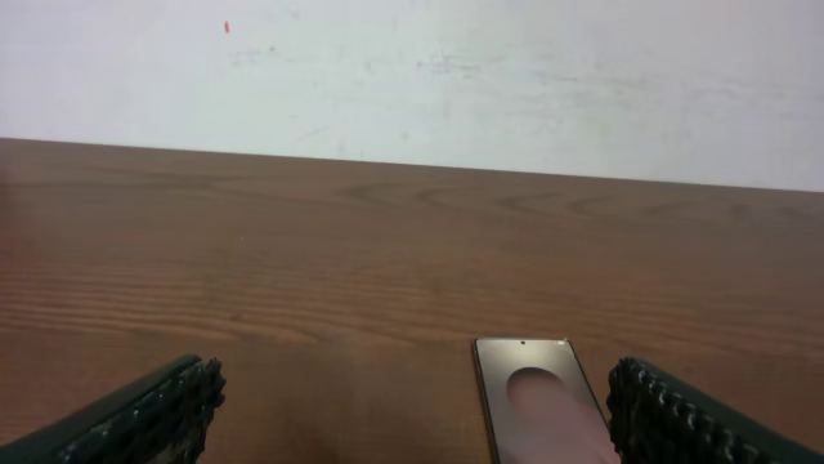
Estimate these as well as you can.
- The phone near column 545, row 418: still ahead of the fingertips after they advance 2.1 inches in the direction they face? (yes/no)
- Yes
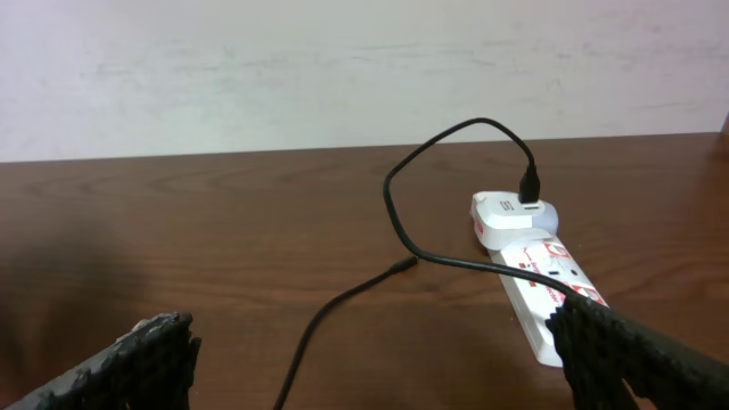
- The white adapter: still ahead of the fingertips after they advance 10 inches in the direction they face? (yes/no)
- No
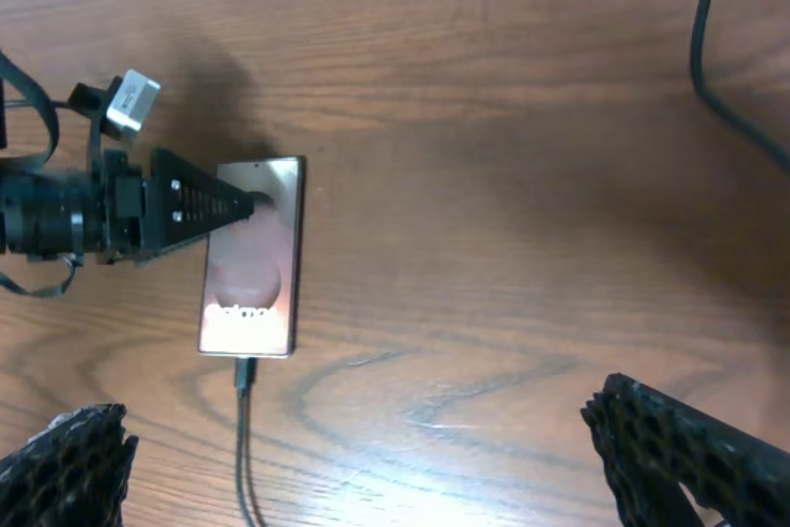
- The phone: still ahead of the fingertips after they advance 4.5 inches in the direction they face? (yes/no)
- Yes
